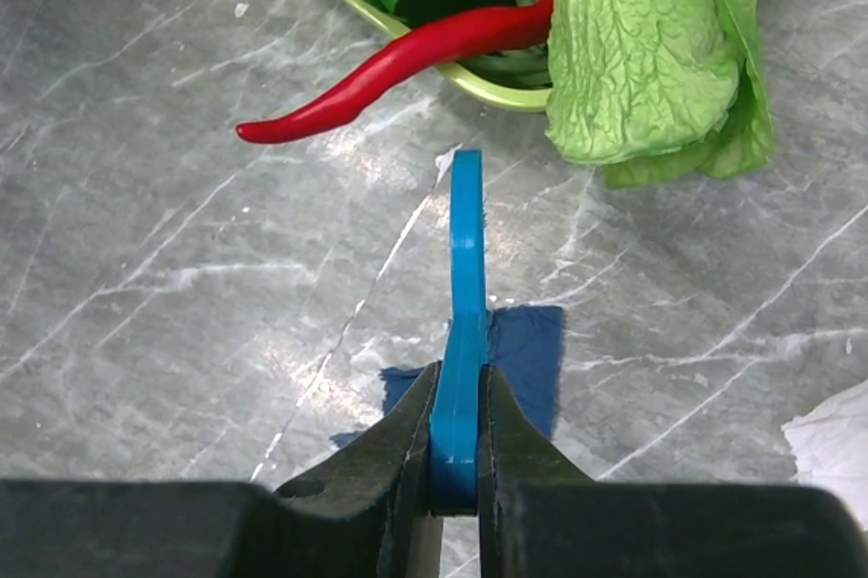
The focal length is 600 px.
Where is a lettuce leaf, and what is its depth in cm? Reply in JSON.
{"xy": [659, 97], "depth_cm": 21.4}
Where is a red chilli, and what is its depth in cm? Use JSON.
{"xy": [477, 32], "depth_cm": 27.9}
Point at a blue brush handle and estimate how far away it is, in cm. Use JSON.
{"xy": [466, 352], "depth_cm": 14.1}
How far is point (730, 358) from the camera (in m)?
0.348
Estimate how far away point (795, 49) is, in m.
0.348
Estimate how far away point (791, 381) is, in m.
0.343
